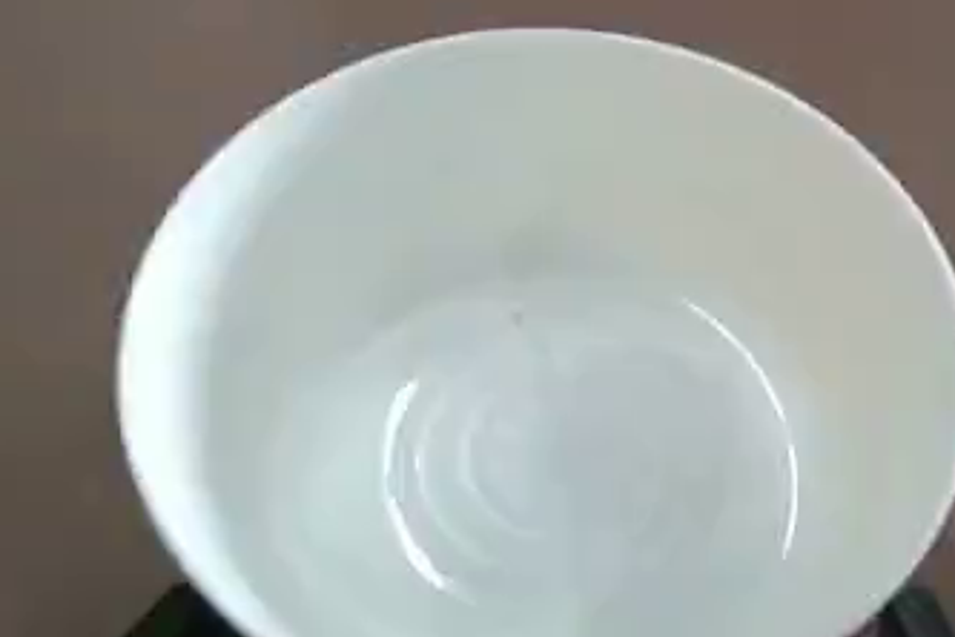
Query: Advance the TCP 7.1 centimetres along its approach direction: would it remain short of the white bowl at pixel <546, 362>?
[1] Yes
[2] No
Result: 2
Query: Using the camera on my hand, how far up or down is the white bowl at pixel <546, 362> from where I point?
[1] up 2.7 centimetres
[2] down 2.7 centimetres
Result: 1
